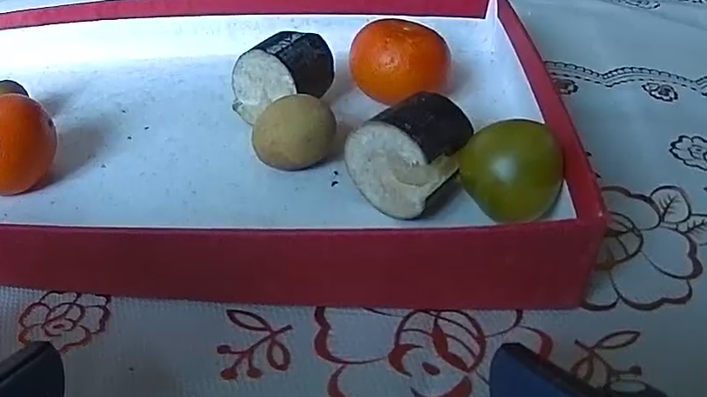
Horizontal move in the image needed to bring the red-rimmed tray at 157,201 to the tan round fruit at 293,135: right.
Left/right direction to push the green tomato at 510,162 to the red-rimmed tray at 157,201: left.
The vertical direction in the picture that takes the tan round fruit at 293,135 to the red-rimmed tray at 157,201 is down.
